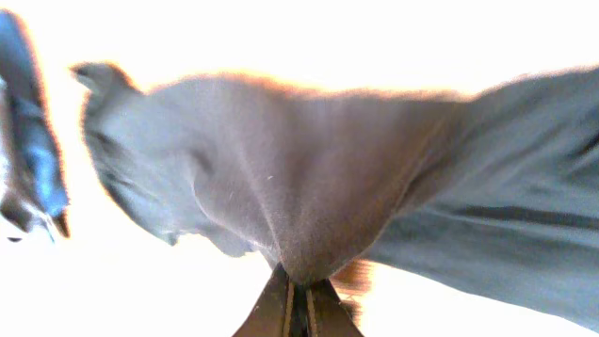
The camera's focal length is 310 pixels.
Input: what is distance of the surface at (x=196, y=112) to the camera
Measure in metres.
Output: 0.238 m
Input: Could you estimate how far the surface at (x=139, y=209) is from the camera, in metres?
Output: 0.298 m
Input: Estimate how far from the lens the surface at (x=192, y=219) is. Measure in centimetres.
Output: 27.5 cm
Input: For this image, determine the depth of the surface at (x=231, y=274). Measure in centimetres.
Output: 28.0 cm
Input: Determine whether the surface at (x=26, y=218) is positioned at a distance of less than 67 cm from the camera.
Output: yes
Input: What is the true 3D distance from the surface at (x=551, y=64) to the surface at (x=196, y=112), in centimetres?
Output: 22.4 cm
